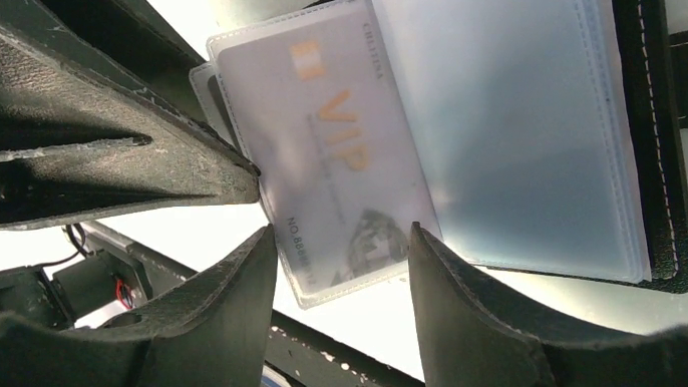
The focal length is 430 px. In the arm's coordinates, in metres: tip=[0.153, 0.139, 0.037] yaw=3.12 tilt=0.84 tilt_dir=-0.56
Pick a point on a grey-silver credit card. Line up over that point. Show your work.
Grey-silver credit card: pixel (340, 177)
Where the gripper would land: (343, 235)
Gap right in the image ≈ -0.002 m
Gap up in the image ≈ 0.022 m
Image right, in the arm's axes = (cos(yaw), sin(yaw)) = (cos(3.12), sin(3.12)) = (-1.000, 0.022)
Image up, in the arm's axes = (-sin(yaw), cos(yaw)) = (-0.022, -1.000)
Move = gap right × image right + gap up × image up = -0.002 × (-1.000, 0.022) + 0.022 × (-0.022, -1.000) = (0.002, -0.022) m
Goal = tip + move = (0.153, 0.139) + (0.002, -0.022) = (0.155, 0.117) m
Distance to move = √(0.002² + (-0.022)²) = 0.022 m
Already lined up (within 0.02 m)? 0.022 ≥ 0.02, so no
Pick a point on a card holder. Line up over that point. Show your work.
Card holder: pixel (666, 146)
Where the gripper would land: (343, 235)
Gap right in the image ≈ 0.076 m
Gap up in the image ≈ 0.048 m
Image right, in the arm's axes = (cos(yaw), sin(yaw)) = (cos(3.12), sin(3.12)) = (-1.000, 0.022)
Image up, in the arm's axes = (-sin(yaw), cos(yaw)) = (-0.022, -1.000)
Move = gap right × image right + gap up × image up = 0.076 × (-1.000, 0.022) + 0.048 × (-0.022, -1.000) = (-0.077, -0.046) m
Goal = tip + move = (0.153, 0.139) + (-0.077, -0.046) = (0.076, 0.093) m
Distance to move = √((-0.077)² + (-0.046)²) = 0.090 m
Already lined up (within 0.02 m)? 0.090 ≥ 0.02, so no
